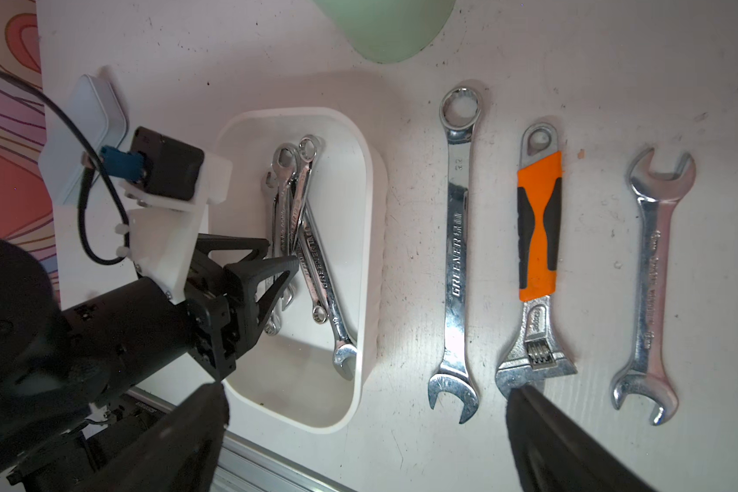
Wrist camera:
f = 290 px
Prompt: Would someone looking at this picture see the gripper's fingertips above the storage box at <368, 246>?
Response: no

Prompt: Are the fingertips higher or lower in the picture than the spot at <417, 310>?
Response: lower

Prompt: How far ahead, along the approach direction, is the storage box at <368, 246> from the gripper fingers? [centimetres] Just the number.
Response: 12.6

